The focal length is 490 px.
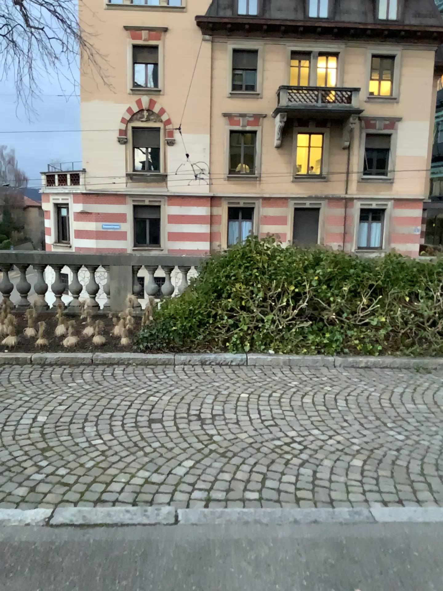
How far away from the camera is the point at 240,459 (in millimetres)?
3453

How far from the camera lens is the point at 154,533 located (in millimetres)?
2447

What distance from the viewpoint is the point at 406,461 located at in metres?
3.48

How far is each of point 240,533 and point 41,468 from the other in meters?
1.48

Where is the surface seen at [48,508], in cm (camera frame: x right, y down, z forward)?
(-96, 121, 271)

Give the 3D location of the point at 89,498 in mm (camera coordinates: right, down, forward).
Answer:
(-771, 1237, 2881)

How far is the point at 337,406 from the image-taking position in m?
4.46

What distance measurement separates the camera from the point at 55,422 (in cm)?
395

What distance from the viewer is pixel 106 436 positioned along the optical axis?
375cm

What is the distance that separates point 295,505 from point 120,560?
1.07 metres

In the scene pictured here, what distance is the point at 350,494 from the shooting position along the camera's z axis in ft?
9.94

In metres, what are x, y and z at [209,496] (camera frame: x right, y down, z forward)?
(-0.06, 1.24, 2.92)

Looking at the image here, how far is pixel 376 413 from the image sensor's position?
432 centimetres

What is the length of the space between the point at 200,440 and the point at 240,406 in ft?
2.54

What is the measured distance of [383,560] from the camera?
231cm
